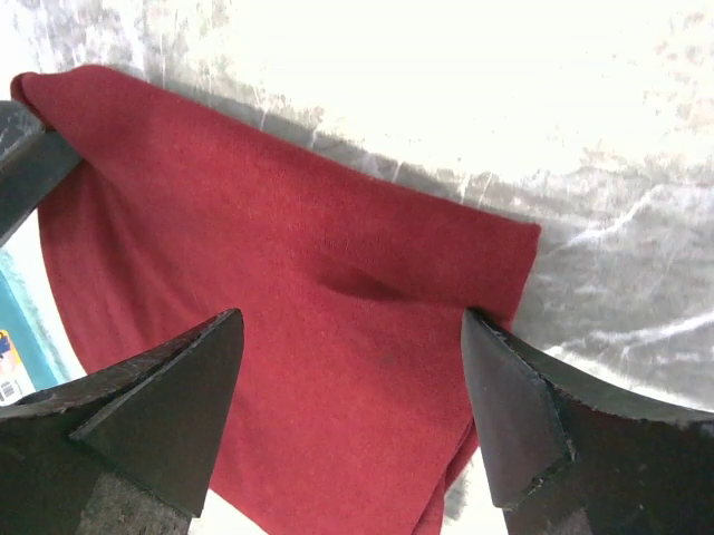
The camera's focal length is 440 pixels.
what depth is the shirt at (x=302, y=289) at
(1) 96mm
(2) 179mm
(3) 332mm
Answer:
(2)
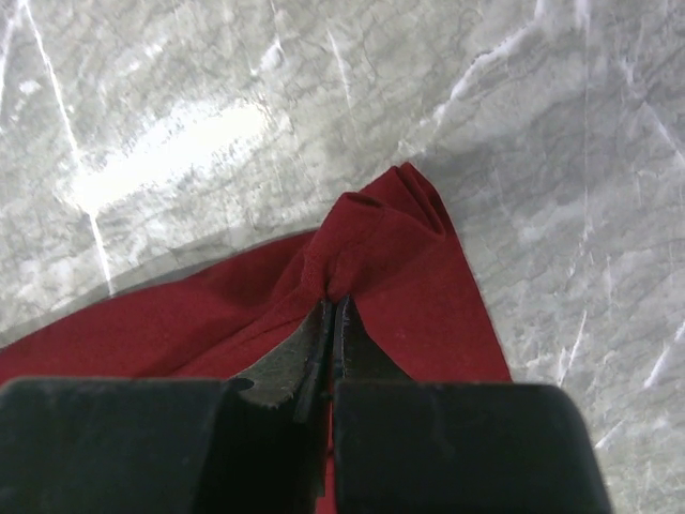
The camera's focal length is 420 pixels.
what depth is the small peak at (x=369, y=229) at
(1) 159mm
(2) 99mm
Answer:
(1)
